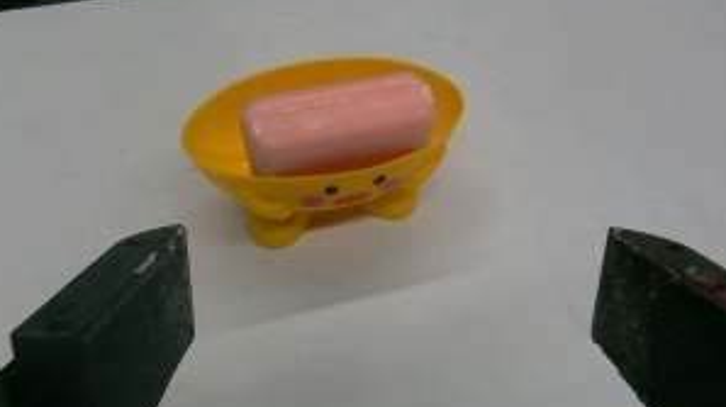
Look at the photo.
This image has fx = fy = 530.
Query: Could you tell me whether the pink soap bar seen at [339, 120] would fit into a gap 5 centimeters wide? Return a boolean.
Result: true
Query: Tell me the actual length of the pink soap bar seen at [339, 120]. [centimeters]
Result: 7.5
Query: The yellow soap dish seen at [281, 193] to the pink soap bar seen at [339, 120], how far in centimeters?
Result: 3.8
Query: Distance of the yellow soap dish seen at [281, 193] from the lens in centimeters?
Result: 21.5
